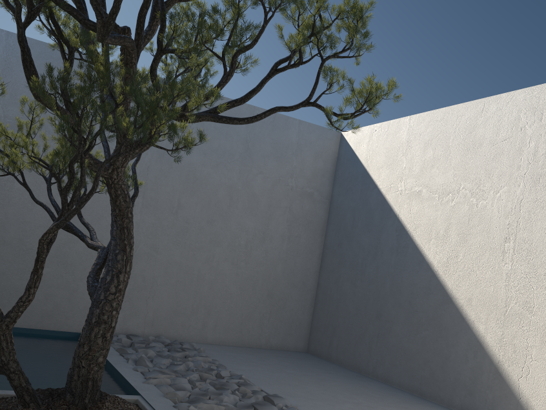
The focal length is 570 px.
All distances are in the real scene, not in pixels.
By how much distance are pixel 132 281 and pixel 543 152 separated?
4.03 meters

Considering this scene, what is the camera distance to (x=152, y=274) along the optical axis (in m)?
6.03

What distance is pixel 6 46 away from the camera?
5449 millimetres

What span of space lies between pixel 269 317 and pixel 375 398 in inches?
84.5

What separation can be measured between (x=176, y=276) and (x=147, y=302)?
42cm

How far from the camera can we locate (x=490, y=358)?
456 cm

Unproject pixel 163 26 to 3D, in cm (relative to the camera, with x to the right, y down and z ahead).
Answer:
(-49, -79, 260)

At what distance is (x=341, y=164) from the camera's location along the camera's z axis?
7.04m

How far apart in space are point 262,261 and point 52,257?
2.32 m

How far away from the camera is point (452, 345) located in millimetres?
4933

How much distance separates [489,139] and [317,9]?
10.0ft

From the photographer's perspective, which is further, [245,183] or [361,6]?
[245,183]

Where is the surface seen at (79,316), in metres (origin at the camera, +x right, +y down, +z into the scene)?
(-1.95, 1.12, 5.67)

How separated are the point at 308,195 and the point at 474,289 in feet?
8.54

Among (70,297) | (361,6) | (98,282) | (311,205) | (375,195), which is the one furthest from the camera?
(311,205)

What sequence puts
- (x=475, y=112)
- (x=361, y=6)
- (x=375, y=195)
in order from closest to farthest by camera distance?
(x=361, y=6) → (x=475, y=112) → (x=375, y=195)

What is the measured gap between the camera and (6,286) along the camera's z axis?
536 cm

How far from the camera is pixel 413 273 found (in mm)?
5549

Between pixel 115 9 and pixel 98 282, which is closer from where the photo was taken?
pixel 115 9

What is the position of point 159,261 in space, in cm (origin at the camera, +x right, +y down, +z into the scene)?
(-122, 60, 607)

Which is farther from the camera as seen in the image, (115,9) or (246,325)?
(246,325)

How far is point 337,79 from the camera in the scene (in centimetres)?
256

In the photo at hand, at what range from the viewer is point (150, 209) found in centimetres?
604
